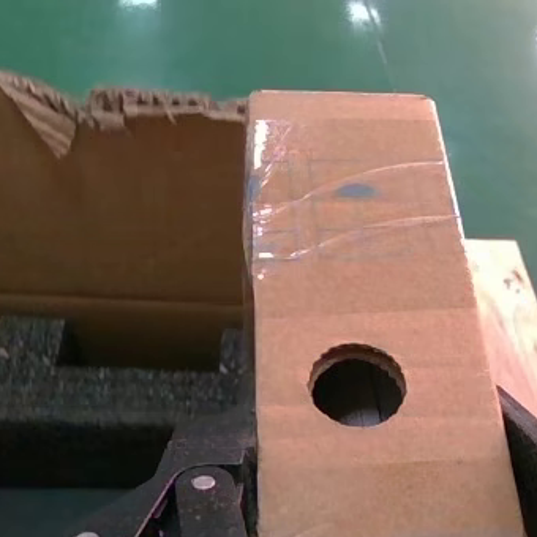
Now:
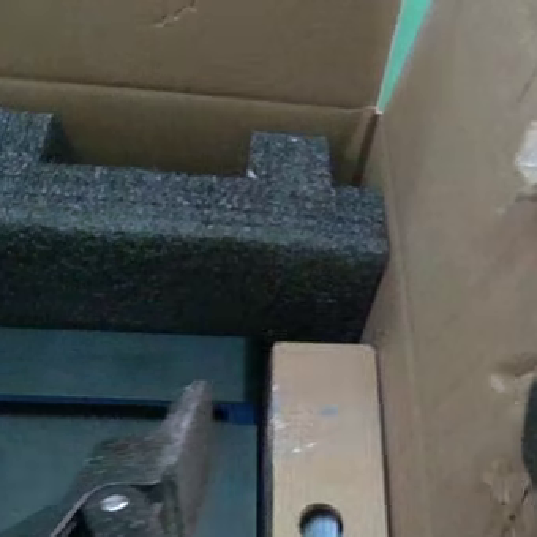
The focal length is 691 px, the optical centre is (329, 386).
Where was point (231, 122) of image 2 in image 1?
[206, 320]
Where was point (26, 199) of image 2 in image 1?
[47, 399]
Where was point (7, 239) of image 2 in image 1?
[31, 430]
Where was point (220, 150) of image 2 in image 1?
[197, 339]
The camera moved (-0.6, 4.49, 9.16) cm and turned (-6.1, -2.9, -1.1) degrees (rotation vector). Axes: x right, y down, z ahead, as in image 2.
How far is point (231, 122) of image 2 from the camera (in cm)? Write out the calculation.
Match in image 1: (206, 320)
Lens distortion: small
Without the rotation = (206, 320) rotated by (6.1, 2.9, 1.1) degrees = (242, 243)
Shift in y = 243 - 122 = 121 px
Pixels from centre = 243 - 386 = -143 px
Depth = (focal length * move down - pixels from centre * move ahead) / shift = (691 * 4.49 - (-143) * 9.16) / 121 = (3102.59 - (-1309.88)) / 121 = 4412.47 / 121 = 36.5 cm
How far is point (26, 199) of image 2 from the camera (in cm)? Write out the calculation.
Match in image 1: (47, 399)
Lens distortion: small
Without the rotation = (47, 399) rotated by (6.1, 2.9, 1.1) degrees = (86, 321)
Shift in y = 321 - 199 = 122 px
Pixels from centre = 321 - 386 = -65 px
Depth = (focal length * move down - pixels from centre * move ahead) / shift = (691 * 4.49 - (-65) * 9.16) / 122 = (3102.59 - (-595.4)) / 122 = 3697.99 / 122 = 30.3 cm
